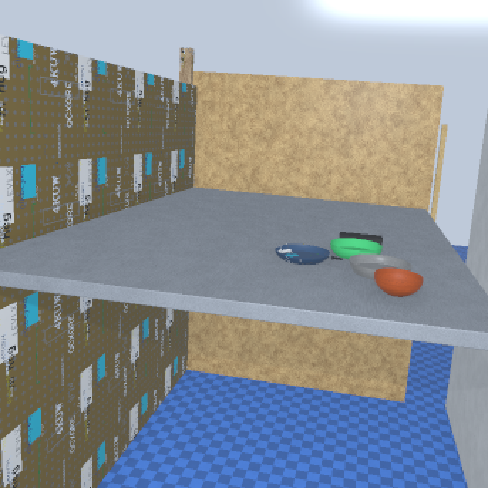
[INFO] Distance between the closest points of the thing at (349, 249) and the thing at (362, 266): 1.1 centimetres
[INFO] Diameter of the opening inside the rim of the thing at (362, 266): 13.3 centimetres
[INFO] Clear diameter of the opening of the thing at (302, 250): 12.8 centimetres
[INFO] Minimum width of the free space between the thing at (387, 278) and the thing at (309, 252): 16.1 centimetres
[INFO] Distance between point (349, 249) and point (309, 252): 10.1 centimetres
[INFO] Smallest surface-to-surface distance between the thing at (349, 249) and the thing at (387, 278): 16.6 centimetres
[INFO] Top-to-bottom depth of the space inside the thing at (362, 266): 2.0 centimetres
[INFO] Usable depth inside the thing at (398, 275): 3.0 centimetres
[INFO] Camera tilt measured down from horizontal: 14°
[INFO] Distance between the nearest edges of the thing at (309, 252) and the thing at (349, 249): 2.3 centimetres
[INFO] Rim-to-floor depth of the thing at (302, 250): 1.5 centimetres
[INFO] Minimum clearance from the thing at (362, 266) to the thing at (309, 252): 5.0 centimetres
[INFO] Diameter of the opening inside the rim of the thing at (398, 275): 9.0 centimetres
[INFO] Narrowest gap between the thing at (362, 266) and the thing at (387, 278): 2.0 centimetres
